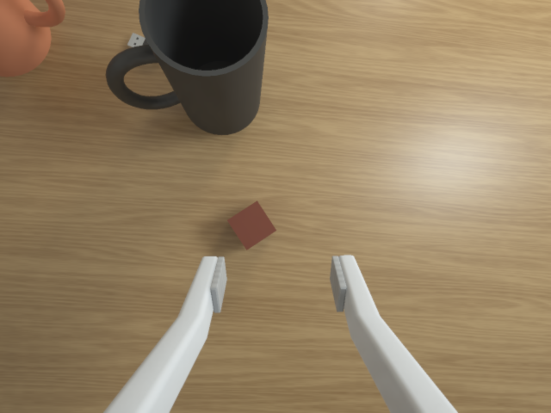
| farther from camera (the cube seen at (251, 225) vs the spot at (537, 197)) | The spot at (537, 197). |
| depth of the spot at (49, 235) | 10 in. |
| camera-to-mug seen at (201, 48) distance | 10 in. |
| lens-to-spot at (5, 397) distance | 10 in. |
| measured distance the cube seen at (251, 225) to the mug seen at (201, 48) | 6 in. |
| camera-to-spot at (529, 106) distance | 12 in. |
